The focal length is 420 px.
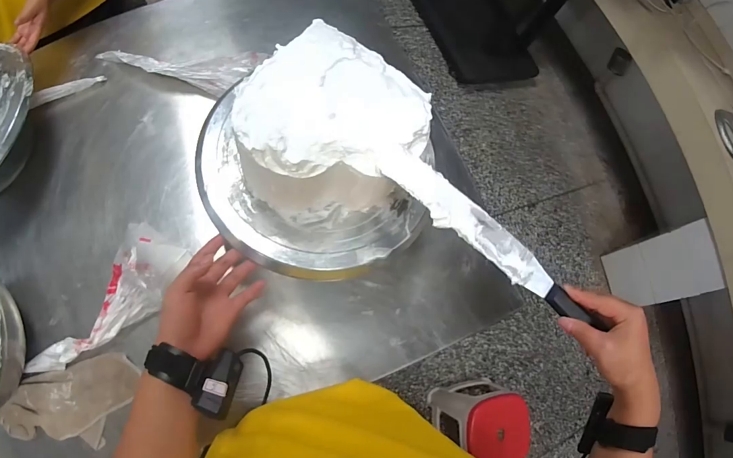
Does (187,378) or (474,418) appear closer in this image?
(187,378)

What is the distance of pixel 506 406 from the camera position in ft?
3.47

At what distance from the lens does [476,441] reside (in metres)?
1.06

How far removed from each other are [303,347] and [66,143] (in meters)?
0.51

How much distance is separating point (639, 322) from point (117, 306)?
60.3 centimetres

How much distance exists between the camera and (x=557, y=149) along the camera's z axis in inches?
65.92

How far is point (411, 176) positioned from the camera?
0.37m

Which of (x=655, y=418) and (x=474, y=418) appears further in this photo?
(x=474, y=418)

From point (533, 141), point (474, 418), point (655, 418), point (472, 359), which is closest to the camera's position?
point (655, 418)

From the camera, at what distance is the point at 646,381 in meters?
0.30

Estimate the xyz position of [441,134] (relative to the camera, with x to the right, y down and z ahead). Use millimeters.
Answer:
(128, -161, 687)

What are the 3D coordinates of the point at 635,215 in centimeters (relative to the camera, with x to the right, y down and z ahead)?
(131.9, -8.1, 171.6)

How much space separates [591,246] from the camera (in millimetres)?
1586

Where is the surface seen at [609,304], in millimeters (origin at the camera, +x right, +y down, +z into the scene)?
(227, 67, 333)

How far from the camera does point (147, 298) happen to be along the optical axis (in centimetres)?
48.0

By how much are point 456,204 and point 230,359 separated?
26.2cm

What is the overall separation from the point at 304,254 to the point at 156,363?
19.6 centimetres

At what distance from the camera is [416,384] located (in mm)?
1320

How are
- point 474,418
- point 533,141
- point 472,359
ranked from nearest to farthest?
point 474,418
point 472,359
point 533,141

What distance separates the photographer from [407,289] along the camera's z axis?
60.3 cm

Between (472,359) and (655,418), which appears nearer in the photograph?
(655,418)

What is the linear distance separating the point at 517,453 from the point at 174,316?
111.0 centimetres

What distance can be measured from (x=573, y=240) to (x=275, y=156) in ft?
5.11
